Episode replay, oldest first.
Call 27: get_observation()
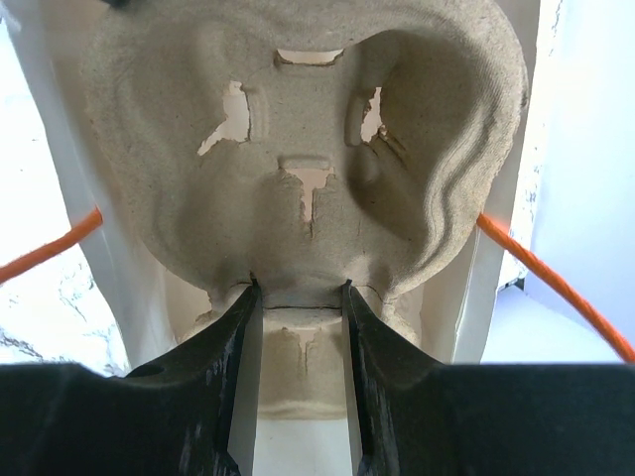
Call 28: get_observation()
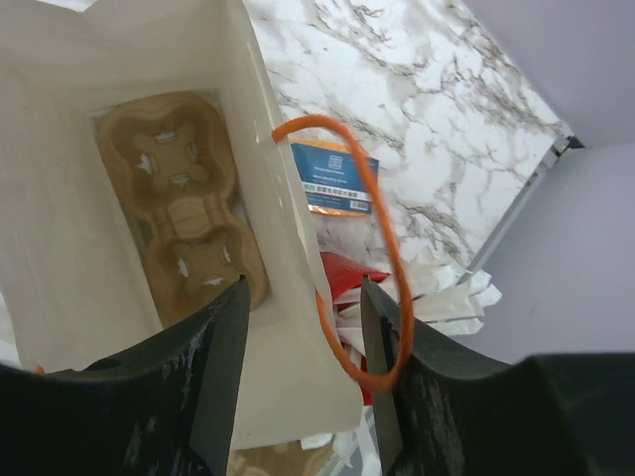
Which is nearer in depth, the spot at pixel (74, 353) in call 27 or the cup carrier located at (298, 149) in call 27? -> the cup carrier located at (298, 149) in call 27
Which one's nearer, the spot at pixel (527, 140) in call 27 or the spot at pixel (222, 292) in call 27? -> the spot at pixel (222, 292) in call 27
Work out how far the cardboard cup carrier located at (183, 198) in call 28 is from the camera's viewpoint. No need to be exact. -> 14 inches
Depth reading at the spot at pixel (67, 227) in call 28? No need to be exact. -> 9 inches
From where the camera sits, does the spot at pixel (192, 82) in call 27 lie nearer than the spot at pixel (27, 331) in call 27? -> yes
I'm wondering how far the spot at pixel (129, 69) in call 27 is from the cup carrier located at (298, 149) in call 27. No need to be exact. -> 3 inches
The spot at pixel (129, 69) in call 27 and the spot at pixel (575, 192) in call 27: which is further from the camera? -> the spot at pixel (575, 192) in call 27
